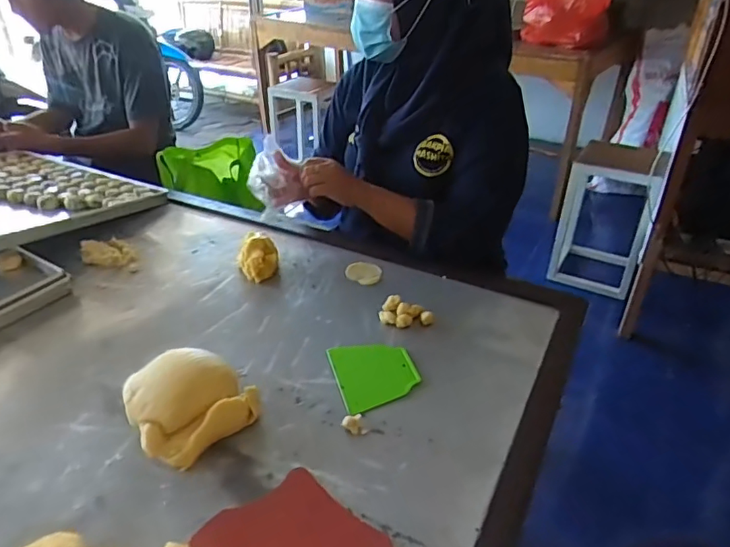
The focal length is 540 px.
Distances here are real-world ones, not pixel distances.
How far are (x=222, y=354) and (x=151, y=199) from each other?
487 mm

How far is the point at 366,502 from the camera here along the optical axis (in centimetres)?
54.7

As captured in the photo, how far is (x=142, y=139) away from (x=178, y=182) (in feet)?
0.61

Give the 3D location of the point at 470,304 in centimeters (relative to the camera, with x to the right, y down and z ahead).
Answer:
(16.0, 4.8, 81.4)

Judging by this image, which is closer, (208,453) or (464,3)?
(208,453)

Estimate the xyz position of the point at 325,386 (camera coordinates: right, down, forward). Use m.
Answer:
(-0.050, 0.146, 0.690)

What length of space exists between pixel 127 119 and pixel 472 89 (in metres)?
0.99

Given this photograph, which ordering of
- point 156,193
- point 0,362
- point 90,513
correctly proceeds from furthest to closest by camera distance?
point 156,193 → point 0,362 → point 90,513

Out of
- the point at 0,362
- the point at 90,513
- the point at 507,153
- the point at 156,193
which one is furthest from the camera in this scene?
the point at 156,193

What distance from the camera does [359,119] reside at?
1.05 meters

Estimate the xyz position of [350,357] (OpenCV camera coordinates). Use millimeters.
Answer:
(-20, 114, 728)

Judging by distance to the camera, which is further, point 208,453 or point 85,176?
point 85,176

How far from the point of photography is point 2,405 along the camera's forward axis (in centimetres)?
66.1

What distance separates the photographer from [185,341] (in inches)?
30.03

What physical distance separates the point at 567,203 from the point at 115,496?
1968 millimetres

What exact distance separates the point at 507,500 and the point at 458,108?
651 millimetres

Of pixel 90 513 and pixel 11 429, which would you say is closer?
pixel 90 513

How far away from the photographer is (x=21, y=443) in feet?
2.00

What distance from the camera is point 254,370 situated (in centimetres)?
71.1

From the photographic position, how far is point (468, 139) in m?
0.98

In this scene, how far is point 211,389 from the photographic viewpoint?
63.5cm

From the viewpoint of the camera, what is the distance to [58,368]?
28.25 inches

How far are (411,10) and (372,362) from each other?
606mm
